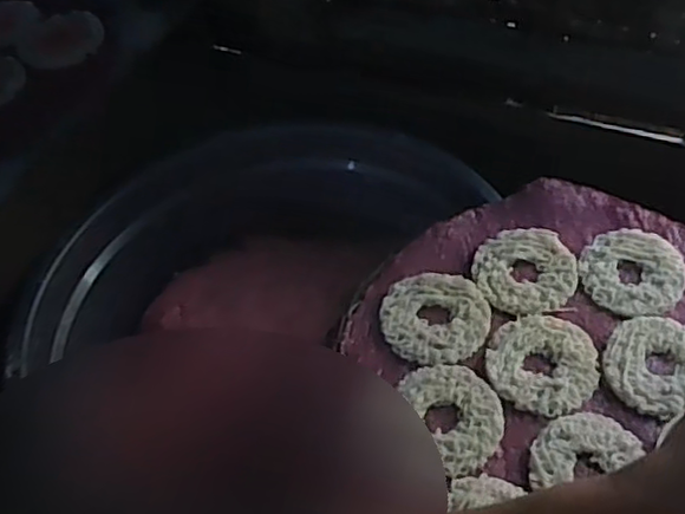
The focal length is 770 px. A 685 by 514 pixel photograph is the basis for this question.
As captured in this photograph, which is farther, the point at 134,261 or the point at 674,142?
the point at 674,142

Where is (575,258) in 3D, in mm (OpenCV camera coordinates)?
(192, 1, 608)

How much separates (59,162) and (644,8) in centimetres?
61.1

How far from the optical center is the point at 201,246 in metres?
0.790

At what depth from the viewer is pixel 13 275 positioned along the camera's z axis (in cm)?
70.8

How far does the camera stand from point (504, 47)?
916 mm

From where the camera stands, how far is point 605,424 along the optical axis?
0.516 meters

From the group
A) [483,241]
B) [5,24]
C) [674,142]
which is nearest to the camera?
[483,241]

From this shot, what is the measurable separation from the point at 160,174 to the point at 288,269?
6.28 inches

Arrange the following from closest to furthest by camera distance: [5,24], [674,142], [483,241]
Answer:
[483,241]
[5,24]
[674,142]

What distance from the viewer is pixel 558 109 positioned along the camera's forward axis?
939 mm

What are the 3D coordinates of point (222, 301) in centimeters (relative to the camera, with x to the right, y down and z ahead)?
(-11.6, 4.4, 79.8)

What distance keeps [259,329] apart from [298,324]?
40mm

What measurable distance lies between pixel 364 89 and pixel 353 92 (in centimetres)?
1.5

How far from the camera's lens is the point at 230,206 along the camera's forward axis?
2.576ft

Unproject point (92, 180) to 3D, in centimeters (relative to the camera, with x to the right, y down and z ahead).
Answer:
(-23.7, -7.6, 77.7)

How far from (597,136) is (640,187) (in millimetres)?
89

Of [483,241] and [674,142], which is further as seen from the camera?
[674,142]

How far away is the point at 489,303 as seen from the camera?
0.587 meters

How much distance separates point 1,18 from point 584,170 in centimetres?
68.4

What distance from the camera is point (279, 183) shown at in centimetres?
78.8

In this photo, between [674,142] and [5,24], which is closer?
[5,24]

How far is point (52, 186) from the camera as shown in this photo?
714 mm
